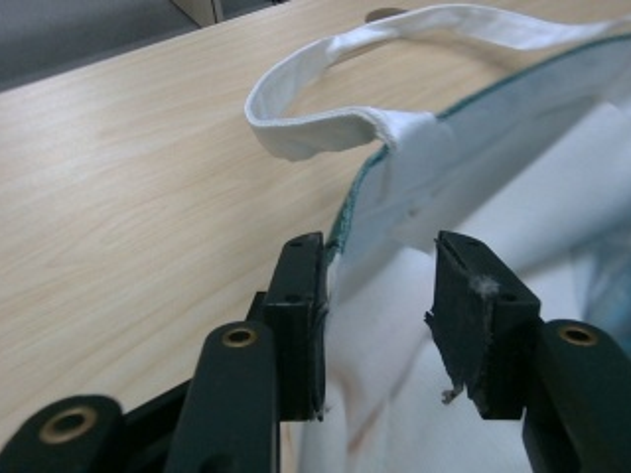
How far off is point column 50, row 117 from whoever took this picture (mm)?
303 millimetres or so.
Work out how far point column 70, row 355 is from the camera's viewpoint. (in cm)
The depth is 19.6 centimetres.
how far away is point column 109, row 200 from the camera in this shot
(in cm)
Approximately 25.4 centimetres.
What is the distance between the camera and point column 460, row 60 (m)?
About 0.337 metres.
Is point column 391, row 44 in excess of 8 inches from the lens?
Yes
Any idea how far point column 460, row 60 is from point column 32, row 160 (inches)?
approx 12.4 inches
